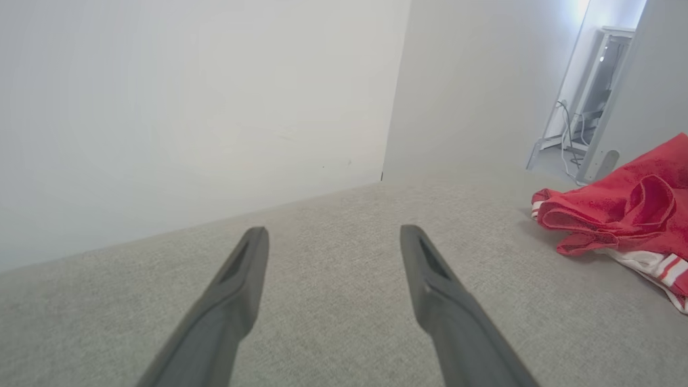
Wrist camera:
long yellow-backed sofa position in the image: No long yellow-backed sofa visible
distance the garment seen at (x=644, y=223) to point (x=40, y=362) (centimeters): 46
measured depth of the white wall seen at (x=144, y=82) (centimeters): 39
